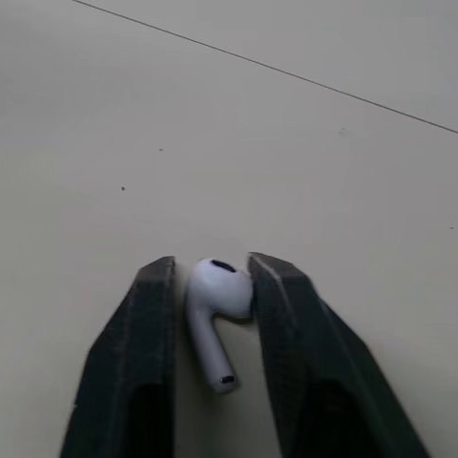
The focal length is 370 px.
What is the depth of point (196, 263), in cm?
10.0
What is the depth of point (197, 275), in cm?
9.4
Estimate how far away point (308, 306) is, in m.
0.069
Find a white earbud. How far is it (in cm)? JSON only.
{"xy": [218, 302], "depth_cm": 9.2}
